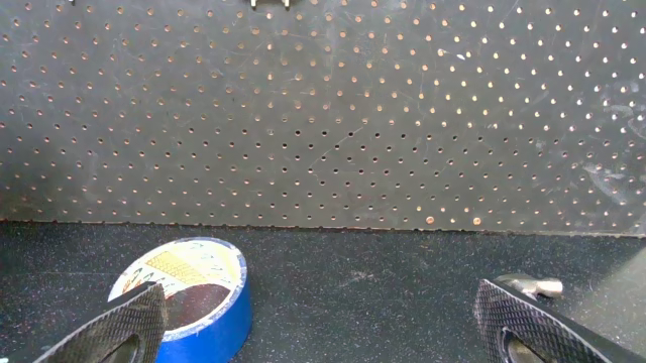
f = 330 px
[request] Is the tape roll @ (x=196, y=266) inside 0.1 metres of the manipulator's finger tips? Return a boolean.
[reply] False
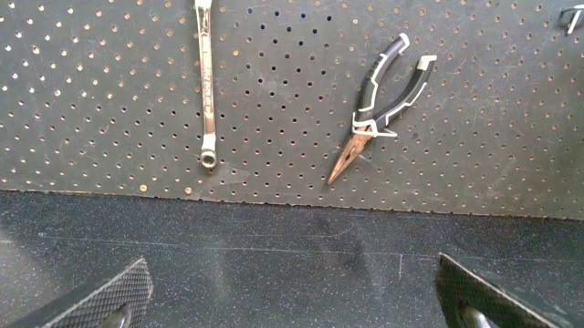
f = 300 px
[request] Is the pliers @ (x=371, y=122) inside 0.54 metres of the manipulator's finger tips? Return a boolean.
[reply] True
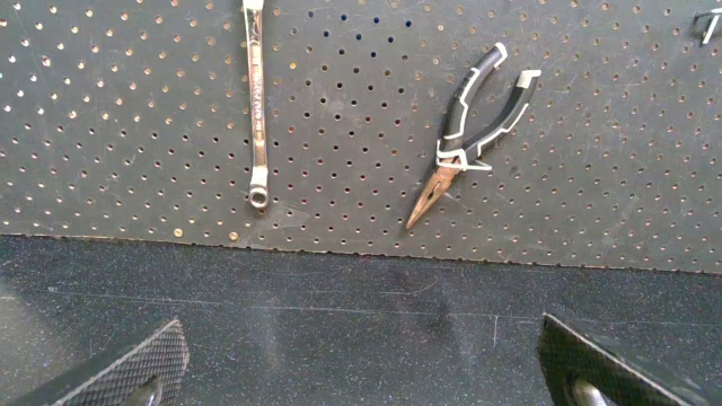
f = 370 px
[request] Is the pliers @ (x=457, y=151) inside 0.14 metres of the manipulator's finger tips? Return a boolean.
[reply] False
